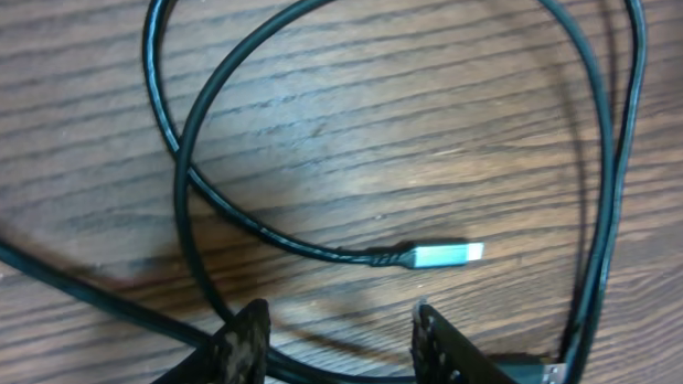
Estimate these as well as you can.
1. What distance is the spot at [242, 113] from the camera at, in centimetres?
Somewhere near 11.9 centimetres.
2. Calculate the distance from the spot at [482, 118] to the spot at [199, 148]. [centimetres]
Roughly 10.6 centimetres.
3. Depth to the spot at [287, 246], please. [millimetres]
120 millimetres.
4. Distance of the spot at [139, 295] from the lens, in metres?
Depth: 0.111 metres.
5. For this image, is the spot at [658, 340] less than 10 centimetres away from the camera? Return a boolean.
False
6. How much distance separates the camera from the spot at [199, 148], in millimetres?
It's roughly 115 millimetres from the lens.
